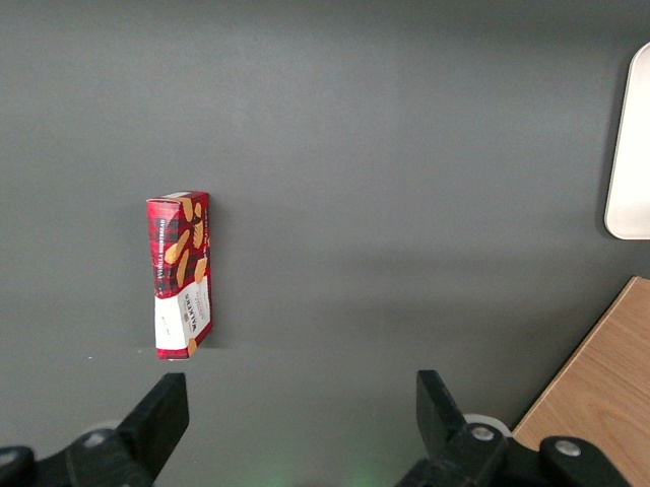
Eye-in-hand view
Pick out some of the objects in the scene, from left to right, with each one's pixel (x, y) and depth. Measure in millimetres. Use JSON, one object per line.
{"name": "red shortbread box", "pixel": [178, 222], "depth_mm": 446}
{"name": "brown wooden board", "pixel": [600, 396], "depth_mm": 514}

